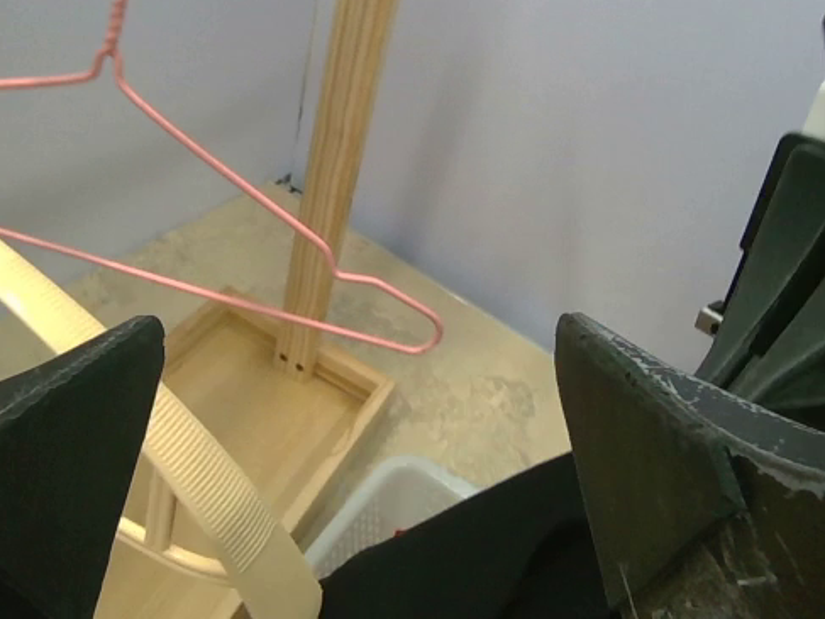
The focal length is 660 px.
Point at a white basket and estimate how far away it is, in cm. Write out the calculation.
Position in the image: (407, 490)
Edges: (314, 541), (443, 470)
Apparent size = sqrt((443 - 314)**2 + (541 - 470)**2) = 147 px
True size ~ 13.0 cm
Distance from the camera = focal length * true size / apparent size = 660 * 13.0 / 147 = 58.4 cm
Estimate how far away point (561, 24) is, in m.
0.762
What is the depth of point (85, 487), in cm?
10.9
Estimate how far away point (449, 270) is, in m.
1.003
